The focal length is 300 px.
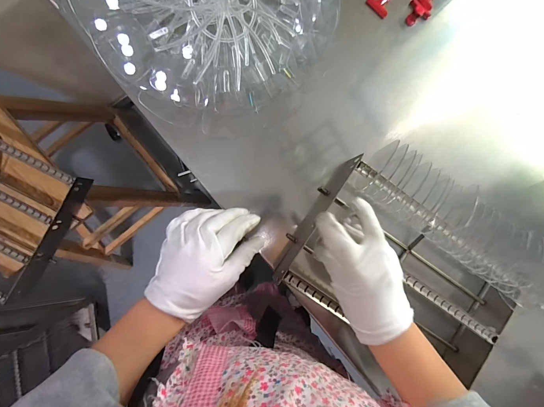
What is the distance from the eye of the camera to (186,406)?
22.3 cm

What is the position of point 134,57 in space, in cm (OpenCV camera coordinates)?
(-21.6, -23.0, 48.0)

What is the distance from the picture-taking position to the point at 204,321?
0.500 metres

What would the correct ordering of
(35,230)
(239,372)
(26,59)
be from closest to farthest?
1. (239,372)
2. (35,230)
3. (26,59)

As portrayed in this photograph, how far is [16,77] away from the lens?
72.3 centimetres

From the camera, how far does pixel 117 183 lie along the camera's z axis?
1.288 metres

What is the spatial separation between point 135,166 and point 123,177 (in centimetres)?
8.3

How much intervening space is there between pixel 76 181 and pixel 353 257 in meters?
0.493

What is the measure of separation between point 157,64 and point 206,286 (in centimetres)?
38.4

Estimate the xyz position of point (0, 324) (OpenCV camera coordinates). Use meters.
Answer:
(-0.982, 0.439, 1.119)

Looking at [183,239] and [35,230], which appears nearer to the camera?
[183,239]

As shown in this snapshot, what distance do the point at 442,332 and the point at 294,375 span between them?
45.8 centimetres

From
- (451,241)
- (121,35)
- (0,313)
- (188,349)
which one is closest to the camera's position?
(188,349)

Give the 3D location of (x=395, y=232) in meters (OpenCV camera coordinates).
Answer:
(0.199, 0.046, 0.474)

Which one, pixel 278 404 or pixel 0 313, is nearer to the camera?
pixel 278 404

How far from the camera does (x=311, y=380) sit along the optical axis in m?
0.246

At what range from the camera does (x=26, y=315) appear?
119.0cm

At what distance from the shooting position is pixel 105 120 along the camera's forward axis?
1017 millimetres

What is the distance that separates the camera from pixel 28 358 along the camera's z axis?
88.3 centimetres

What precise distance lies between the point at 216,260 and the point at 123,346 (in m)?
0.116

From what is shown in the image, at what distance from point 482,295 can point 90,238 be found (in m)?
0.916

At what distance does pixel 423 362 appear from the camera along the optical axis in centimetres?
29.8
